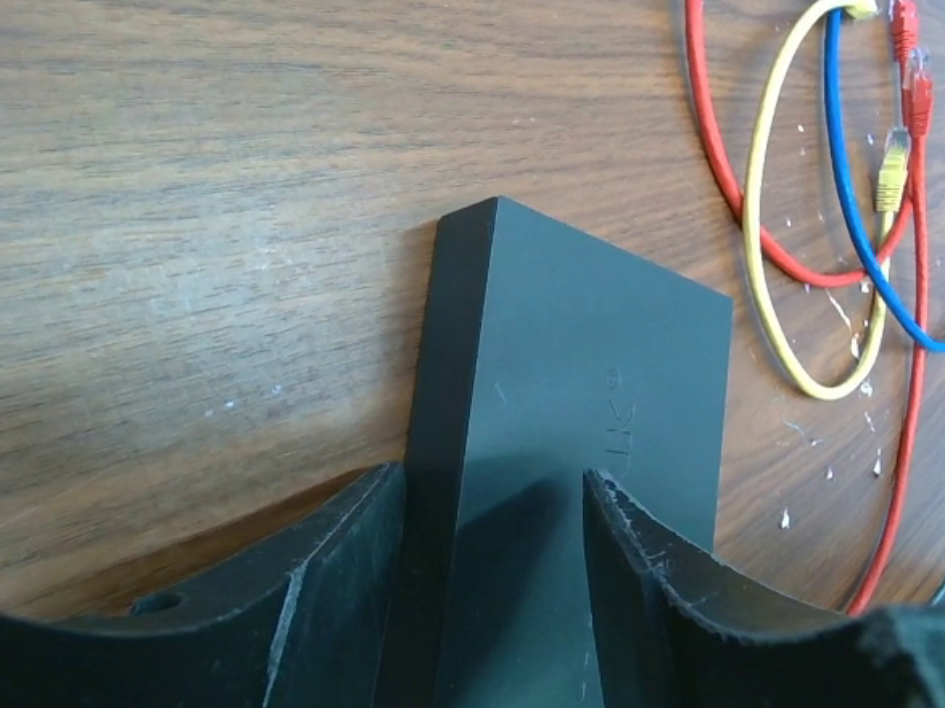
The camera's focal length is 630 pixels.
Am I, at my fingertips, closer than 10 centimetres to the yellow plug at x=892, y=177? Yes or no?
no

